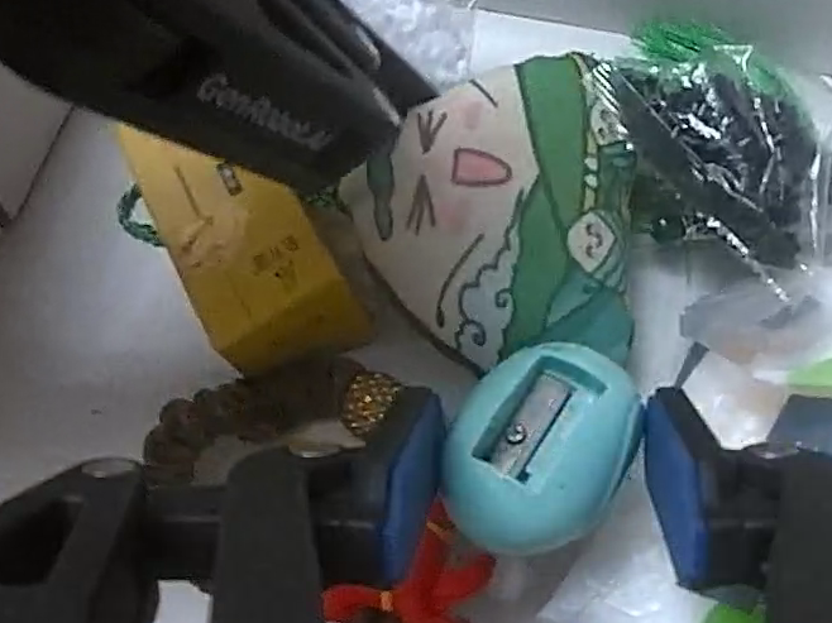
1 cm of clearance, enough for the teal sharpener? (yes/no)
Answer: No.
Tell me the distance from the viewpoint to the teal sharpener. Answer in centimetres. Digits only.
Answer: 13.7
